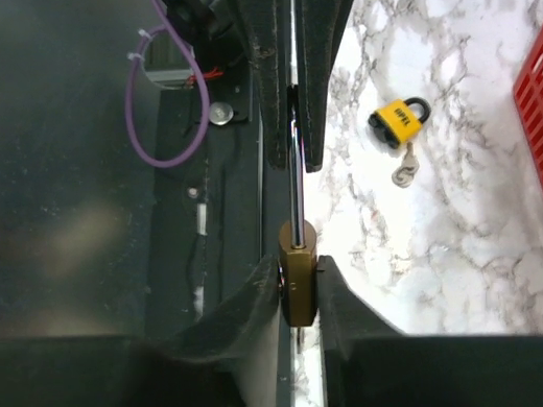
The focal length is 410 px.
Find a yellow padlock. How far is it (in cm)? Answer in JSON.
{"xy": [399, 120], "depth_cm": 45.2}
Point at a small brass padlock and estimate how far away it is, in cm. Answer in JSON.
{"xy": [297, 289], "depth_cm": 12.7}
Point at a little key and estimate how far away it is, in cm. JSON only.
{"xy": [402, 173], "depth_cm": 46.6}
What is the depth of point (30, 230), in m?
0.47
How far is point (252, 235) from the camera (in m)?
0.46
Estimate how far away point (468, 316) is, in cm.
42.7
